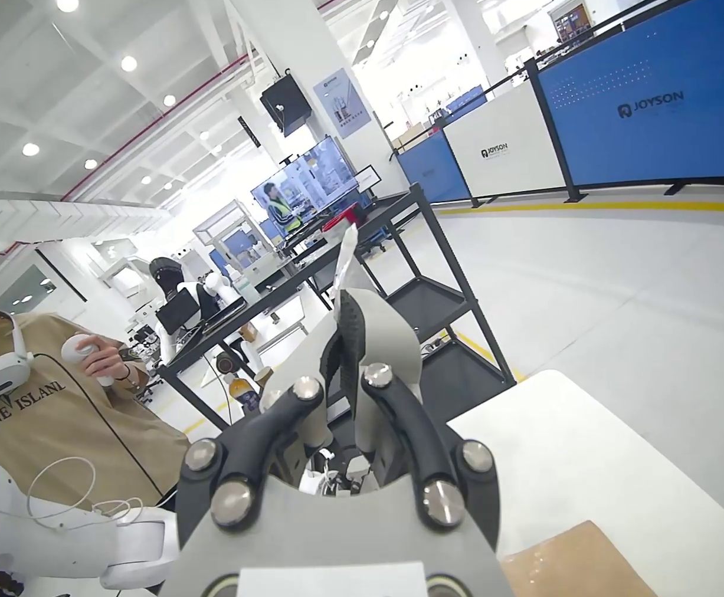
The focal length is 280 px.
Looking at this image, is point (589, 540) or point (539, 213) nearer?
point (589, 540)

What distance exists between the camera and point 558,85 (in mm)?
1643

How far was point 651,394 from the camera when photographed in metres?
0.910

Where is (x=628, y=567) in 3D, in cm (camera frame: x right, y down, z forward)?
(25.9, 25.9, 24.7)

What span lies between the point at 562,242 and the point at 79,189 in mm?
6104

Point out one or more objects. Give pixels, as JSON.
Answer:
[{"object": "thin bag", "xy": [345, 255]}]

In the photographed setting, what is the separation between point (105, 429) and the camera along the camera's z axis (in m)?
0.639

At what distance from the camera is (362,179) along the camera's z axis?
3.368 metres

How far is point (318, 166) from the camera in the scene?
10.871 ft

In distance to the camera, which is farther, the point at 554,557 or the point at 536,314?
the point at 536,314

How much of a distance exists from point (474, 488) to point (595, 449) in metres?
0.605

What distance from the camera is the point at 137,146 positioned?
395.9 centimetres

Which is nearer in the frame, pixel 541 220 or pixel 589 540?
pixel 589 540

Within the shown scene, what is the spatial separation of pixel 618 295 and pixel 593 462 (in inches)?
44.44

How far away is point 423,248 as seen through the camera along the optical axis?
113.61 inches

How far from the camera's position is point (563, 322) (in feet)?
4.347

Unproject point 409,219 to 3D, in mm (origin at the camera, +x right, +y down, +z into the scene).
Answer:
(624, -1005, 3827)

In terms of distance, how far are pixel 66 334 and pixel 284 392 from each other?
0.975 meters
